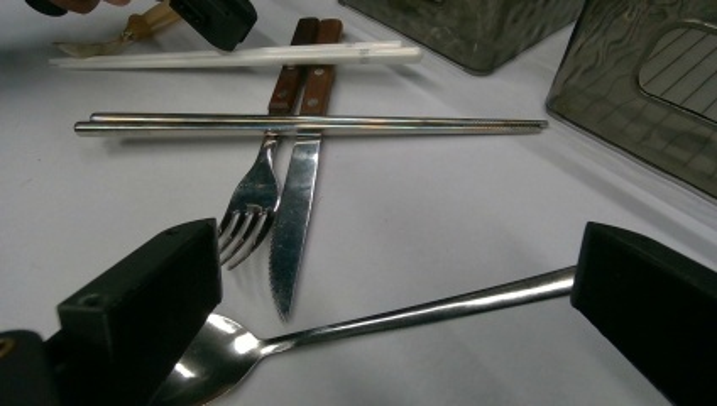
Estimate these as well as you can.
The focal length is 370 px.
Is the spoon near (x=355, y=325) less than 20 cm from the camera? (Y/N)

Y

Estimate how far from the lens point (x=548, y=230) is.

Approx. 15.5 cm

Please report the distance between the lens and point (x=410, y=168).

Approx. 18.0 cm

Now find how far the spoon near (x=355, y=325) is from point (x=543, y=259).

Approx. 7.9 cm

Depth check: which is nearer the camera, point (x=217, y=107) or point (x=491, y=295)?

Point (x=491, y=295)

Let me know the depth of point (x=271, y=239).

Approx. 15.6 cm

